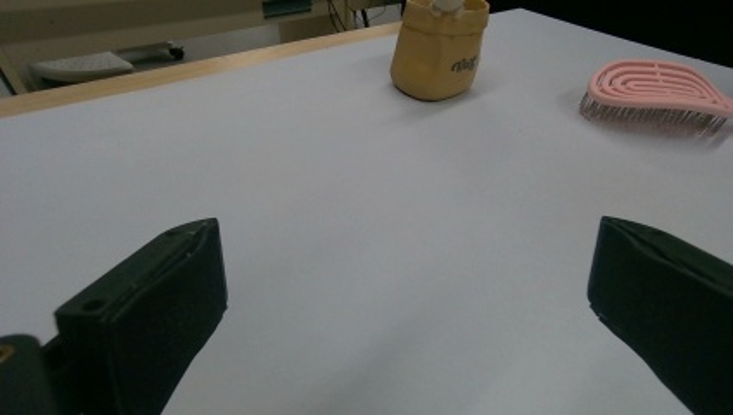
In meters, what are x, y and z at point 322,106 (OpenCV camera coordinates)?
(-0.040, -0.091, 0.335)

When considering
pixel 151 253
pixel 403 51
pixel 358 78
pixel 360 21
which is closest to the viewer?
pixel 151 253

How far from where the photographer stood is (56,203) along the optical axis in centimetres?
22.4

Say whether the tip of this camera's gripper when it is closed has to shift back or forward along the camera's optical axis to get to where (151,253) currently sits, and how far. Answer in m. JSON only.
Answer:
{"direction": "back", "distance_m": 0.044}

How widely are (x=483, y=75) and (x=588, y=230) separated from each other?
241 mm

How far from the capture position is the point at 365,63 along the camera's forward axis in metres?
0.418

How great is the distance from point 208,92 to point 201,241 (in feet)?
1.016

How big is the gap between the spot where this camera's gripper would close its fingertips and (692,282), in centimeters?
6.8

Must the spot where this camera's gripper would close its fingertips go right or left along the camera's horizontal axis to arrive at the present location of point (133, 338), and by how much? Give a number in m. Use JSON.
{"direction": "left", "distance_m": 0.046}

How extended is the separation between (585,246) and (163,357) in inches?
8.90

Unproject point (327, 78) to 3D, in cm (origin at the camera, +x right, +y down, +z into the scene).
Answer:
(-4.0, -13.1, 38.1)

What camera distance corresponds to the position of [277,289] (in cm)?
18.6

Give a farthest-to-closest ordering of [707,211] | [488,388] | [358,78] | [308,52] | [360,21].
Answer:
[360,21], [308,52], [358,78], [707,211], [488,388]

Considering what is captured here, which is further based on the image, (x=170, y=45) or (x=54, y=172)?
(x=170, y=45)

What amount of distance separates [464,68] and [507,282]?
217 mm

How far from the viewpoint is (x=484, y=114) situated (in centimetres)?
33.8

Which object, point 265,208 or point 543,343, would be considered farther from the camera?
point 265,208

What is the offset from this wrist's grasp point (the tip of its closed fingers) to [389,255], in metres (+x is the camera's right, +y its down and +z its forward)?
(0.003, 0.019, 0.094)

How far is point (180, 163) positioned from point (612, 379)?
0.276 meters

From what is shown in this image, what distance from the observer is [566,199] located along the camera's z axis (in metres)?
0.253

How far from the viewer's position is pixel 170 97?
0.333m

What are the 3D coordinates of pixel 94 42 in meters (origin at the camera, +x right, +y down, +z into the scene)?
(-0.830, -0.503, 1.132)

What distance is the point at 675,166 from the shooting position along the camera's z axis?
0.291 m

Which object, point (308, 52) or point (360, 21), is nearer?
point (308, 52)

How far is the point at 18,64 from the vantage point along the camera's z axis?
104.9 cm

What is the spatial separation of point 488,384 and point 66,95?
1.306 feet

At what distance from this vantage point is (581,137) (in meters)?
0.317
